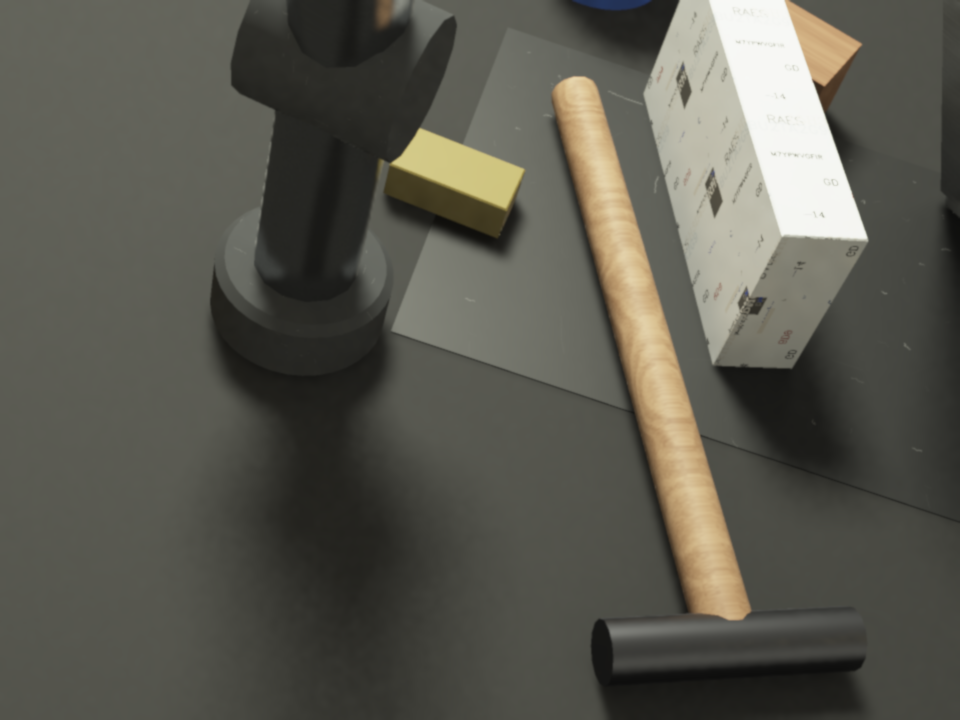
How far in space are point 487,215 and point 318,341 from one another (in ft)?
0.42

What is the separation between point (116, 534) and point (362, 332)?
13.7 cm

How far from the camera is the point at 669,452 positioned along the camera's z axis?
0.68 metres

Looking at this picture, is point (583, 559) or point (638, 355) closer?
point (583, 559)

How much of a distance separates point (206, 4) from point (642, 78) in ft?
0.79

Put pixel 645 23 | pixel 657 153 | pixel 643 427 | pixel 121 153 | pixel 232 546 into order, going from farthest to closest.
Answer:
pixel 645 23, pixel 657 153, pixel 121 153, pixel 643 427, pixel 232 546

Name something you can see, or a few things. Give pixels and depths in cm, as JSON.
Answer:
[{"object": "hammer", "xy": [678, 467], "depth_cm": 67.3}]

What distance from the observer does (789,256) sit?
0.69 m

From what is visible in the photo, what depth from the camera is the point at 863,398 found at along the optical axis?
75.3cm

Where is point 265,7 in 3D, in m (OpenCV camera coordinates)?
(-0.078, -0.128, 0.566)

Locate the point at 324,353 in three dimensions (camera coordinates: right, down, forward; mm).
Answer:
(-67, -3, 677)

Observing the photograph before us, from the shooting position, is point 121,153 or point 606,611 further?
point 121,153

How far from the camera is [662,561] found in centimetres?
67.1

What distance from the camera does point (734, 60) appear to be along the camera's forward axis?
739mm

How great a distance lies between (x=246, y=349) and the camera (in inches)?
26.82

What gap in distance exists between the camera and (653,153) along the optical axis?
0.83 meters

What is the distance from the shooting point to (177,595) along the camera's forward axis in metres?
0.61

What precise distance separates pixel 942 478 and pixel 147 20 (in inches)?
18.10
